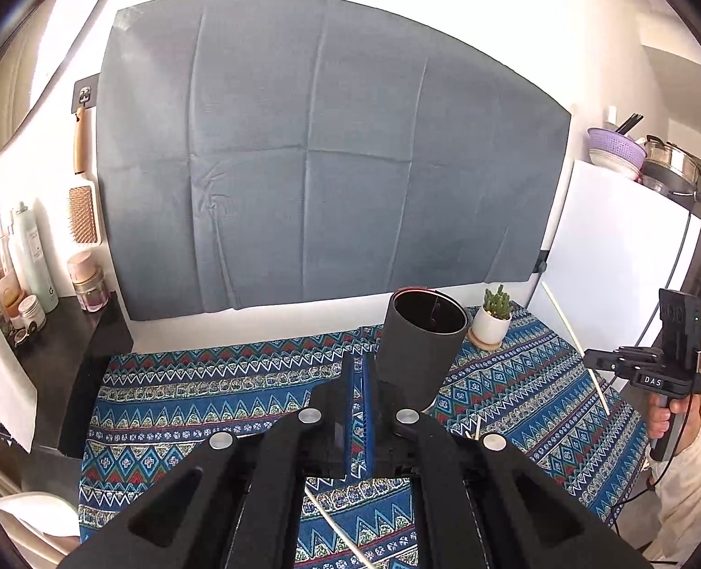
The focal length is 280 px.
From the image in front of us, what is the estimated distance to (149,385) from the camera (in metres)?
0.344

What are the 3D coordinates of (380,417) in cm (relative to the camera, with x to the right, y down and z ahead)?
(0.9, 4.1, 8.1)

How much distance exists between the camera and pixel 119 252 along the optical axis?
0.395m

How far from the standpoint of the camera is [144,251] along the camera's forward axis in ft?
1.364

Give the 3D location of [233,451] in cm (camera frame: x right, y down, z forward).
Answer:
(-3.1, 4.4, 6.0)

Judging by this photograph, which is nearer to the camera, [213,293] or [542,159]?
[213,293]

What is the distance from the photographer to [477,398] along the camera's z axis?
1.364 feet

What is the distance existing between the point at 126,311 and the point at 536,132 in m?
1.092

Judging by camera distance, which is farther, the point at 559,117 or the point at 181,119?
the point at 559,117

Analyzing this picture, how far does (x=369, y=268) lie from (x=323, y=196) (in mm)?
192

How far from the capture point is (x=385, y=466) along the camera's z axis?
0.211 ft

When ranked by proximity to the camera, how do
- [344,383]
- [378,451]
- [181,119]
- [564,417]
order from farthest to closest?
1. [564,417]
2. [181,119]
3. [344,383]
4. [378,451]

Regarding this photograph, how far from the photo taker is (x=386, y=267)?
0.624 metres

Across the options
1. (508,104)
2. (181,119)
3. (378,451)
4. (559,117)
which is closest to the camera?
(378,451)

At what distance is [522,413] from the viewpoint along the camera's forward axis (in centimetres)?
38.7

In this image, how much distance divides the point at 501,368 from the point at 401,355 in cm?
29.1

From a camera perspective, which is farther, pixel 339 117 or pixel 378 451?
pixel 339 117

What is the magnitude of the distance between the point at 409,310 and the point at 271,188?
302 millimetres

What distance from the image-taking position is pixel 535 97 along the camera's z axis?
512mm

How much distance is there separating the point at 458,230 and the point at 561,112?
56.0cm

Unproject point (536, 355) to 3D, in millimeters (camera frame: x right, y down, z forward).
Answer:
(425, 160, 533)

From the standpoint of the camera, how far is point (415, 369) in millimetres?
331

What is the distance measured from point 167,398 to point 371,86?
0.613 m
